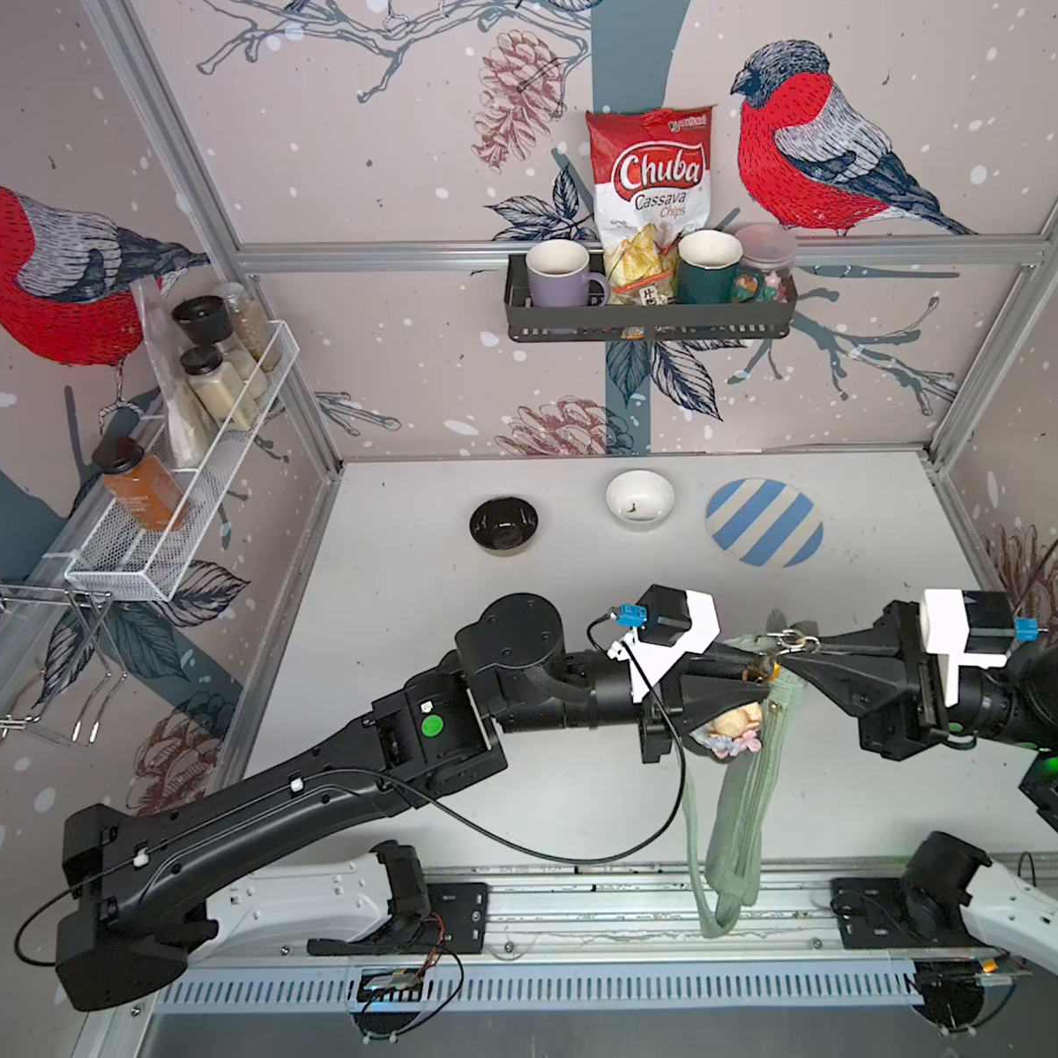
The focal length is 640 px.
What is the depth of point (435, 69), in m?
0.795
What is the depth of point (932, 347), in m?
1.113
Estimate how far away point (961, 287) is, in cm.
102.2
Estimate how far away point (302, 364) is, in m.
1.107
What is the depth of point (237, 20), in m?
0.741
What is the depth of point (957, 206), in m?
0.924
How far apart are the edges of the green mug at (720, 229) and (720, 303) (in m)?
0.098
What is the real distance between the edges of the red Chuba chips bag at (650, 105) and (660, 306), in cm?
23.7
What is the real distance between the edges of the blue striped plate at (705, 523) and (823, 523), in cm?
20.7
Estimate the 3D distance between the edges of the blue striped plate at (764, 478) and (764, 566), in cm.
18.4
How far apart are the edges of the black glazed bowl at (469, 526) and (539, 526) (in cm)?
11.5
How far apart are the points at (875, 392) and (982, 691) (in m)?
0.876
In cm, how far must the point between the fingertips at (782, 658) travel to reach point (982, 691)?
13.7
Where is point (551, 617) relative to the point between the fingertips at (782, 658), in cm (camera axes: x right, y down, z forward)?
-16.5, -3.6, -3.9
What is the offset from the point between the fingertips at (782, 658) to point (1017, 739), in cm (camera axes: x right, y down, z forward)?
16.5, 5.5, -1.1
